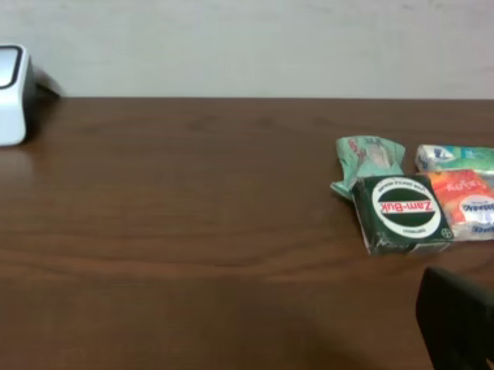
Were the photo reflected across its horizontal midline, where would the teal packet located at (x=369, y=153) end up, left or right?
[A] left
[B] right
[B] right
With col = int(2 * x / width), which index would the dark green Zam-Buk pack get, column 1 or column 0?
[A] column 1
[B] column 0
[A] column 1
To centre the dark green Zam-Buk pack in a zoomed-in view, which direction should the view window pan, left or right?
[A] left
[B] right
[B] right
